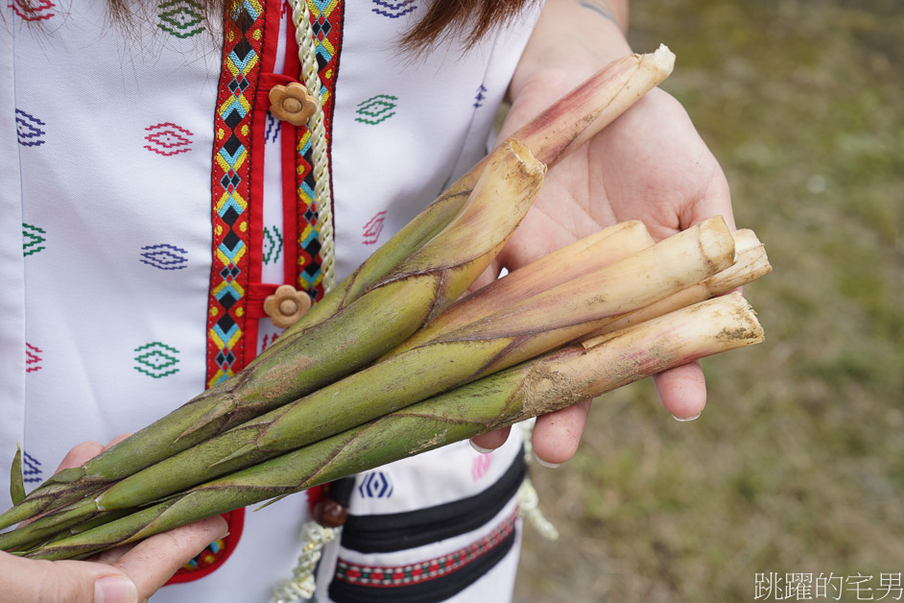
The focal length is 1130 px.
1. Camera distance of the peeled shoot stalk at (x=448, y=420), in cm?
The depth is 38.7 cm.
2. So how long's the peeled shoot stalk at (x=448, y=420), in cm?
My estimate is 26.0 cm.
